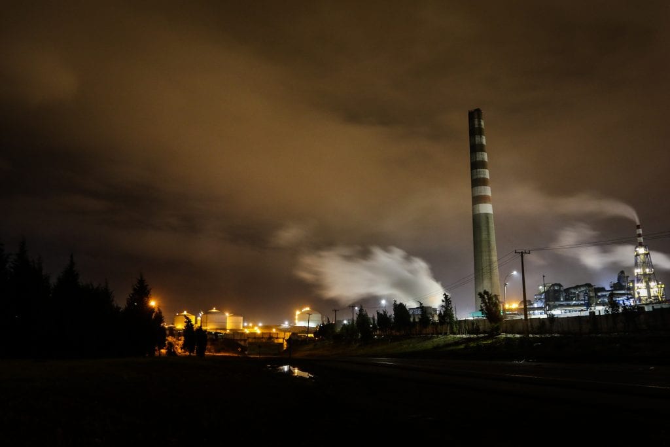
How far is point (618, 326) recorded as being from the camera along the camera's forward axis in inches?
1973

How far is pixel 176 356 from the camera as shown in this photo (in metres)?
57.8

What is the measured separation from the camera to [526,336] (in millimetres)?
51688

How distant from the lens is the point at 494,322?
215 feet

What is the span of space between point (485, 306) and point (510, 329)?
209 inches

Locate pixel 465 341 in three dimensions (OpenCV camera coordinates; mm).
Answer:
(16403, 14800, 61250)

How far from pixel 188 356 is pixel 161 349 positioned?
1929cm

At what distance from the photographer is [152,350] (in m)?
59.5

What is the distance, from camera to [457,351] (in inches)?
2092

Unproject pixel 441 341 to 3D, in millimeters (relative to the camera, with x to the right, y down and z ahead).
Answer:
(14609, 16173, 66562)

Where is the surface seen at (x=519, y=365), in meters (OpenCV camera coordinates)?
(11.52, 8.85, 30.39)

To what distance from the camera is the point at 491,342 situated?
53625 millimetres

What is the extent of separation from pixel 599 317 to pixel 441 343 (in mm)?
20464

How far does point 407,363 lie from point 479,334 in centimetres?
3051

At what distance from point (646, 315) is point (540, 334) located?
11.1 m

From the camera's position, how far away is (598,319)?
51.5 m

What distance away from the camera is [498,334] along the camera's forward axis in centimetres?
6184
